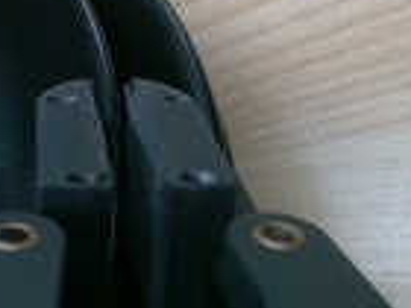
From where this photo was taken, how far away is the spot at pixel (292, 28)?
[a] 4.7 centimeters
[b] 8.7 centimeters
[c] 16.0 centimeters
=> [c] 16.0 centimeters
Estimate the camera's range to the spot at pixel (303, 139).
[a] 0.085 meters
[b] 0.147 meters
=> [b] 0.147 meters
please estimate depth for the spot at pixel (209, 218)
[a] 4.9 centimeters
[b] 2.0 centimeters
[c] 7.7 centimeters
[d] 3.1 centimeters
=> [c] 7.7 centimeters
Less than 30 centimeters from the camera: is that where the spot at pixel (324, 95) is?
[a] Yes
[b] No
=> [a] Yes
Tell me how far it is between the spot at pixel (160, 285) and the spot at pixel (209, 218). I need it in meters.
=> 0.010 meters
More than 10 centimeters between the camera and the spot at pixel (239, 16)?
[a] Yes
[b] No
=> [a] Yes
